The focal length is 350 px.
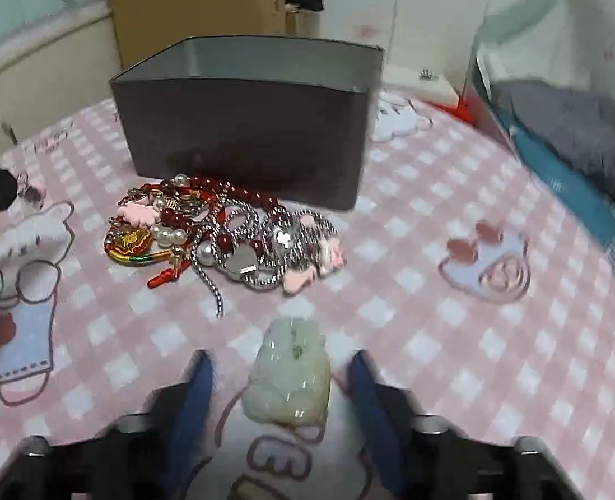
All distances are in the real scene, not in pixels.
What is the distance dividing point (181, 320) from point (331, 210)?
0.310 feet

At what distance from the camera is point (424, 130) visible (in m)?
0.245

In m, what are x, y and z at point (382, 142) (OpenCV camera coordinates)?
(0.053, -0.076, 0.231)

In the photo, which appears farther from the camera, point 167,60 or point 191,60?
point 191,60

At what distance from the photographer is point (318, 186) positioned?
0.173m

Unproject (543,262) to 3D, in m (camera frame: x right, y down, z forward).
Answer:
(0.135, 0.005, 0.165)

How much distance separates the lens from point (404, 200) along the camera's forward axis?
0.190 m

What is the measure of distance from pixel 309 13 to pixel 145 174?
1.428m

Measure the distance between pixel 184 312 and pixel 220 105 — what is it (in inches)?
3.83

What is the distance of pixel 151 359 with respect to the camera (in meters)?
0.120

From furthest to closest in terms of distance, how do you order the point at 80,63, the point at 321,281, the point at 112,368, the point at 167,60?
the point at 80,63
the point at 167,60
the point at 321,281
the point at 112,368

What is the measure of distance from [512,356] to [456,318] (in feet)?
0.104

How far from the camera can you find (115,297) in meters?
0.138

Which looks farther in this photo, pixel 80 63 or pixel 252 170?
pixel 80 63

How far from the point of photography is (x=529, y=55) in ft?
3.722

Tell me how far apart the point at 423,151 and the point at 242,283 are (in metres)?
0.158

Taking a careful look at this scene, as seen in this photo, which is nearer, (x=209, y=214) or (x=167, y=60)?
(x=209, y=214)

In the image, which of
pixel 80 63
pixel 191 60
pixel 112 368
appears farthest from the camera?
pixel 80 63

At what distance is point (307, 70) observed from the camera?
21.5 centimetres

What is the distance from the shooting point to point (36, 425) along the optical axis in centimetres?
9.3

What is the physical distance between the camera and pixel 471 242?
0.171m

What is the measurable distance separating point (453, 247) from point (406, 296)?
0.146 ft

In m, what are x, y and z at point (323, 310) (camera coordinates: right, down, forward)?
(0.007, 0.025, 0.139)
